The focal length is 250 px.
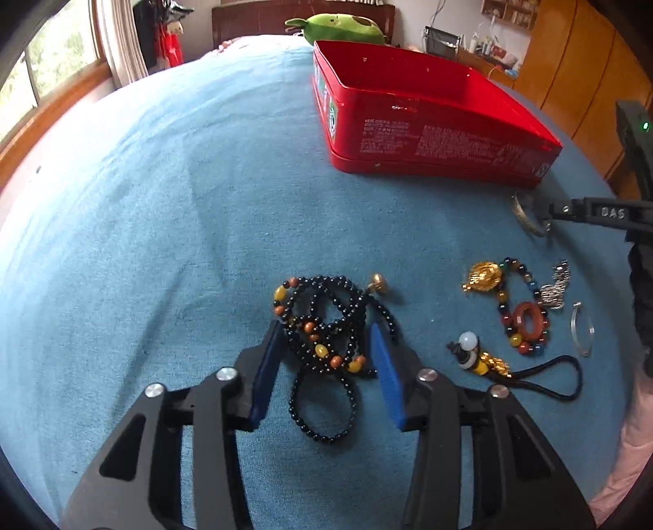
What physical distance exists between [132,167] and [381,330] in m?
0.269

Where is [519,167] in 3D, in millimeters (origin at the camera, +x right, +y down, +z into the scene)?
(190, -100, 181)

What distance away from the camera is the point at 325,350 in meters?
0.115

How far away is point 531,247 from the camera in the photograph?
0.163 m

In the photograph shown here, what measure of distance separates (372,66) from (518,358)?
386 millimetres

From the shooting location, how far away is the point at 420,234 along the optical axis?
157 millimetres

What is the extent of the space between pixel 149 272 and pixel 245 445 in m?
0.116

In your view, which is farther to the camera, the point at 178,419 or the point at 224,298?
the point at 224,298

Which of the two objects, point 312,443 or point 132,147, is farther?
point 132,147

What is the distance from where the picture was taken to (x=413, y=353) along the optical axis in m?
0.091

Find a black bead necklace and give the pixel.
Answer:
[326, 338]

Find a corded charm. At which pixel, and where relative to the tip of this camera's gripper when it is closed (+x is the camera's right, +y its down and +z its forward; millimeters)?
(489,363), offset (92, 19, -17)

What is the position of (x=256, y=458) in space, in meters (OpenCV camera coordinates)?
(-0.034, 0.090, 0.090)

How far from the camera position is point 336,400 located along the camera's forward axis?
0.107m

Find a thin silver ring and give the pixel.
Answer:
(581, 330)

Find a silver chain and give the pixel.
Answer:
(557, 285)

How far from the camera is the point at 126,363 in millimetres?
101

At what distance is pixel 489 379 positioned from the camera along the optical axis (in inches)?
4.44

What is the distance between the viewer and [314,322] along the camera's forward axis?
0.121m

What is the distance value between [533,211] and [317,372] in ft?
0.750

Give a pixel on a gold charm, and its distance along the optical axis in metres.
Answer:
(485, 277), 0.138 metres

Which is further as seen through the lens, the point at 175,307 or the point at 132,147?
the point at 132,147

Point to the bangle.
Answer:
[521,214]
